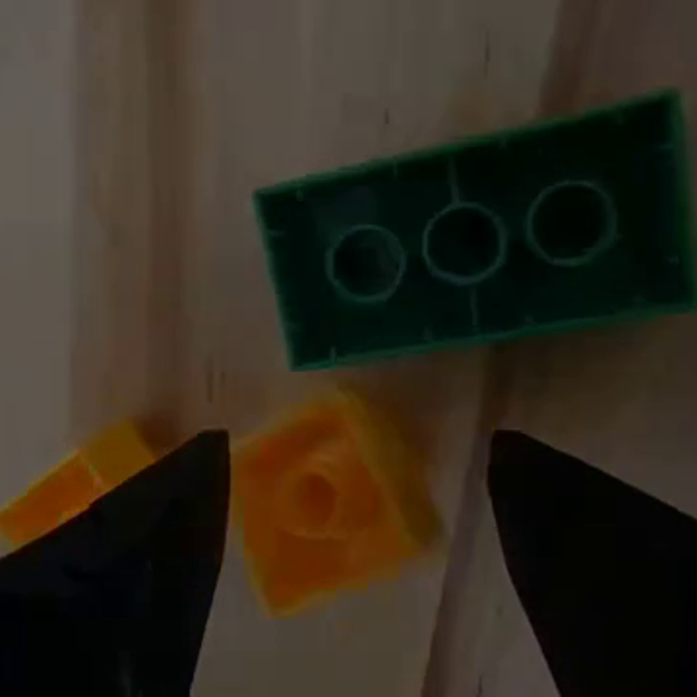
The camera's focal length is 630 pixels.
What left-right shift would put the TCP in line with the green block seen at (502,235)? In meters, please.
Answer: 0.020 m right.
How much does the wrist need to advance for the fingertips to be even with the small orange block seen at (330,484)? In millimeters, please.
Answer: 8 mm.
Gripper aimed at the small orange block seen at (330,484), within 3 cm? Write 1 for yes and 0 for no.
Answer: 1
